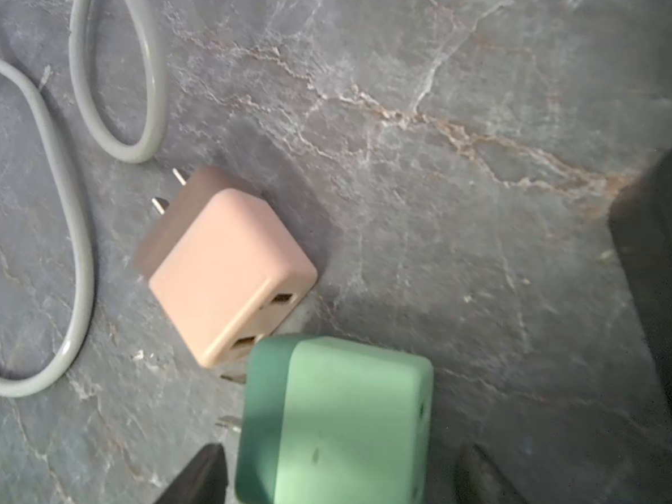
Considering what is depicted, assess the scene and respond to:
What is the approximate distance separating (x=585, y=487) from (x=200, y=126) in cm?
16.6

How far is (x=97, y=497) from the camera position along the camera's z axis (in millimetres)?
157

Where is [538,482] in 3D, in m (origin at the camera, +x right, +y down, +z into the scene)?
(0.050, 0.053, 0.095)

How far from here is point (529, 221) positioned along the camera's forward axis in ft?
0.334

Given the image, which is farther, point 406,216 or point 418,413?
point 406,216

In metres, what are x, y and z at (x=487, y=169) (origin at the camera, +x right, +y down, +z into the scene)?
(0.043, -0.022, 0.108)

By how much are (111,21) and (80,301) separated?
13.1 cm

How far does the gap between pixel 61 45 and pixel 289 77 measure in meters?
0.156

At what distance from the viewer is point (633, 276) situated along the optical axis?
0.087m

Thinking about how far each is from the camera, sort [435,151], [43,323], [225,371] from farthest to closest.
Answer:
[43,323] → [225,371] → [435,151]

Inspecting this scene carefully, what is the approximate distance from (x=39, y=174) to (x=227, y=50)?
0.127 m

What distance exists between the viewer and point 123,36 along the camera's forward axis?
18.6 cm

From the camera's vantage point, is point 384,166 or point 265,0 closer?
point 384,166

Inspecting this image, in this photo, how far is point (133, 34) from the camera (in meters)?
0.184

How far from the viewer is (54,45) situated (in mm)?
211

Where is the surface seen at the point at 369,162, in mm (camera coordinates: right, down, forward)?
(11, -27, 123)

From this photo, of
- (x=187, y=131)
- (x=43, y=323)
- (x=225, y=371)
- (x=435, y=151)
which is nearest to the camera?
(x=435, y=151)

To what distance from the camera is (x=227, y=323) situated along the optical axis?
108 millimetres

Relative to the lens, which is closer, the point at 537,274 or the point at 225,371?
the point at 537,274

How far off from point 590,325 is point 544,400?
2.1 centimetres

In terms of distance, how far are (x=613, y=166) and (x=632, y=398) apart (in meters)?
0.052

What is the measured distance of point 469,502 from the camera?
0.086 m

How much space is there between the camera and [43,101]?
202 millimetres
